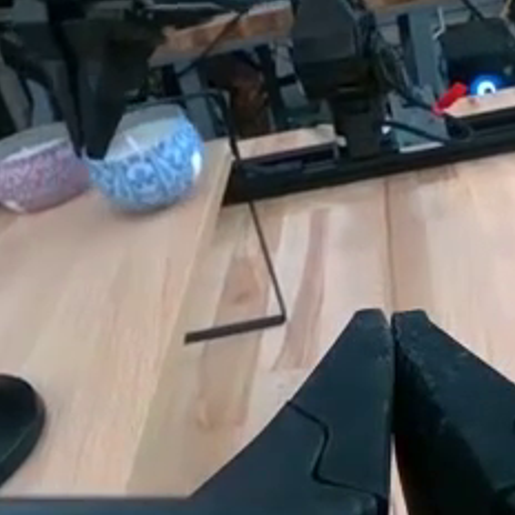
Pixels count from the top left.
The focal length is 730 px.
Along the camera's viewing axis, the blue-patterned cup at pixel (147,172) is 39.9 cm out.
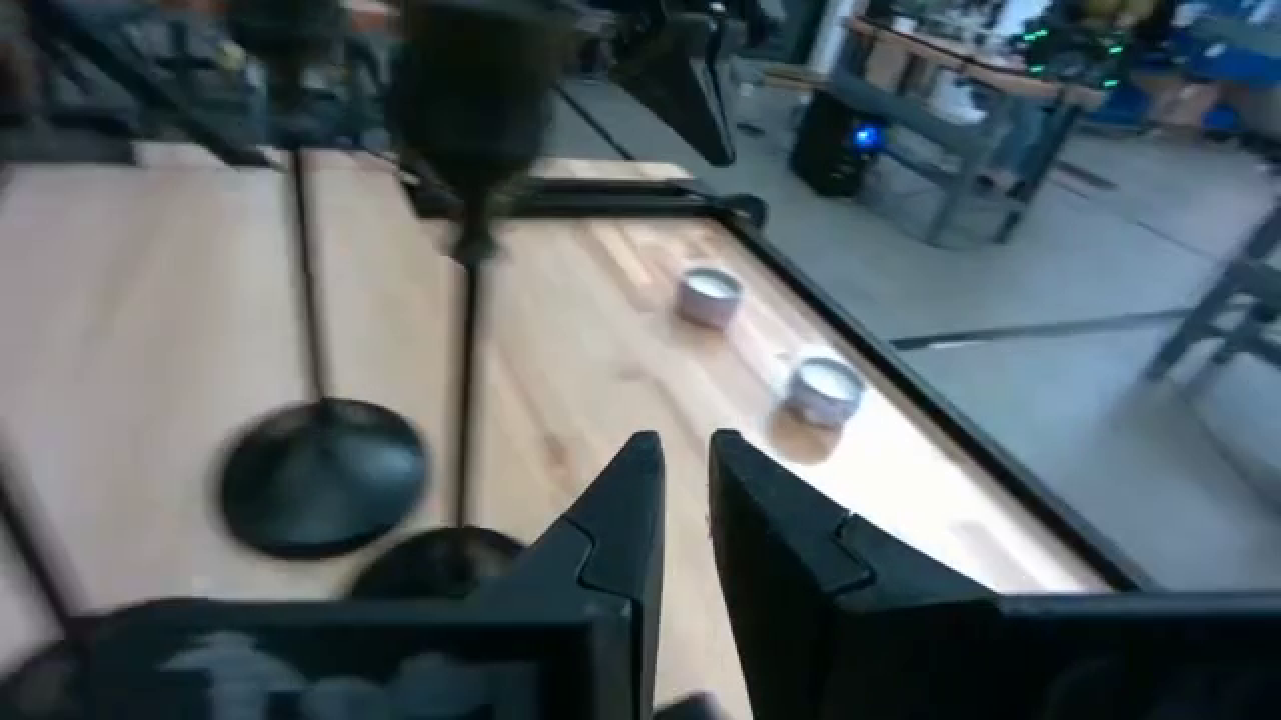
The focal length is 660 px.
Along the camera's viewing axis, the small round silver tealight at pixel (709,293) is 63.0 cm out.
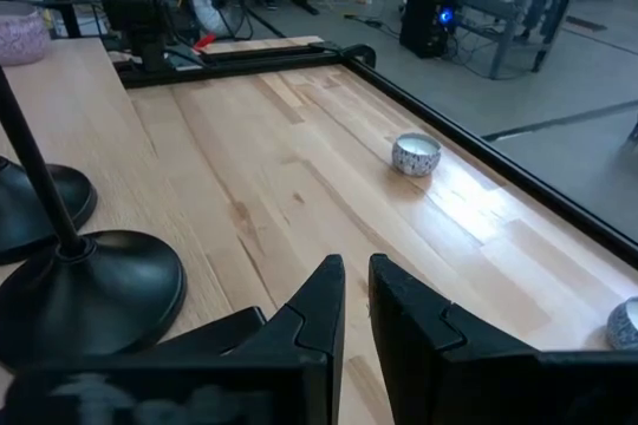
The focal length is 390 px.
Along the camera's viewing axis, the blue-patterned candle cup at pixel (417,148) is 49.5 cm out.
